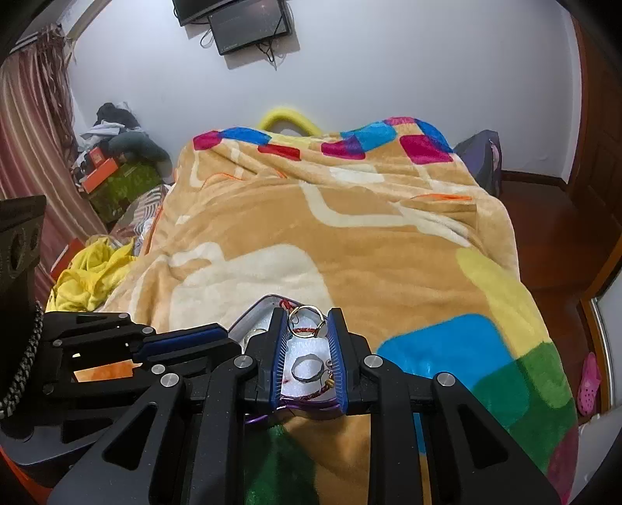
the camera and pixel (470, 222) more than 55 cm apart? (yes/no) no
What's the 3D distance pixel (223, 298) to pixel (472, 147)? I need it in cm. That's roughly 132.4 cm.
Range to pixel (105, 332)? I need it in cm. About 9.8 cm.
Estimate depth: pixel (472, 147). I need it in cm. Its depth is about 91.8 cm.
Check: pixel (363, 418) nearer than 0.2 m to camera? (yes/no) yes
